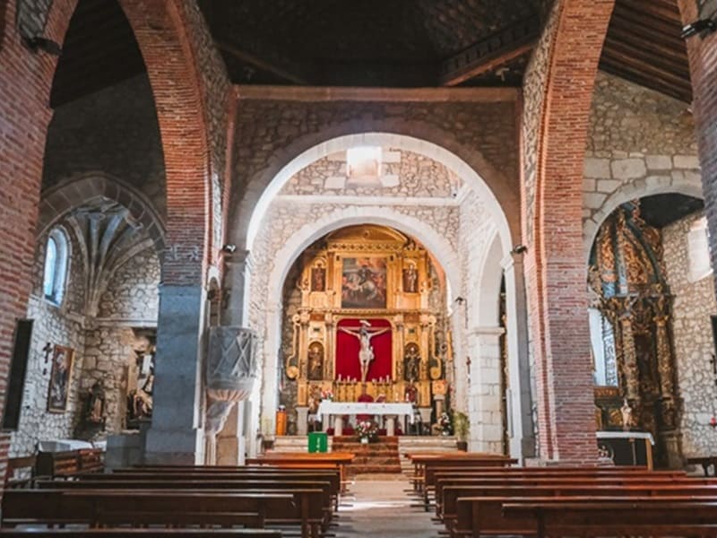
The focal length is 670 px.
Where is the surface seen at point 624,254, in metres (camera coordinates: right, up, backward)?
(6.55, 0.36, -16.58)

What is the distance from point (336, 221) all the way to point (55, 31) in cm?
1254

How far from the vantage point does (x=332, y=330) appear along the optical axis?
22.2 metres

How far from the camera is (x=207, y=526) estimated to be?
225 inches

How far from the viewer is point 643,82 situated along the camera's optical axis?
11.5 metres

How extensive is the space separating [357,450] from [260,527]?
41.7 feet

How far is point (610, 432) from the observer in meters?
14.3

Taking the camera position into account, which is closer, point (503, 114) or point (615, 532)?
point (615, 532)

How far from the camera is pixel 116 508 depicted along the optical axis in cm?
477

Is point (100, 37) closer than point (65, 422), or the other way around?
point (100, 37)

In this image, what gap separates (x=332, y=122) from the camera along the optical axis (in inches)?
466

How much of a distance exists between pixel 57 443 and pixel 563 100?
11.7 metres

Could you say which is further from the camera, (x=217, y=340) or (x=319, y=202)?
(x=319, y=202)

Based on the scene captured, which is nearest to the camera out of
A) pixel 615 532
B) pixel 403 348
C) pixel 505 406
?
pixel 615 532

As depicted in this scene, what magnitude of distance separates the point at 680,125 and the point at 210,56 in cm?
791

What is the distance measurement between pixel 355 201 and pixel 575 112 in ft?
28.2

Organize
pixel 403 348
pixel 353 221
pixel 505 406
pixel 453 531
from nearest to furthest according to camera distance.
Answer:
pixel 453 531 < pixel 505 406 < pixel 353 221 < pixel 403 348

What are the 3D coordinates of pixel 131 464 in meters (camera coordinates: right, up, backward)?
(-3.43, -2.94, -10.17)

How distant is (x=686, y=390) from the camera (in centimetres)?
1525

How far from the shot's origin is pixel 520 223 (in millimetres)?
11309

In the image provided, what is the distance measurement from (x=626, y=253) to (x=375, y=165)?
700cm

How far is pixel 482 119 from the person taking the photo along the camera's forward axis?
11849 millimetres

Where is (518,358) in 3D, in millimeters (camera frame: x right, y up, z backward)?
(2619, -1460, -11020)
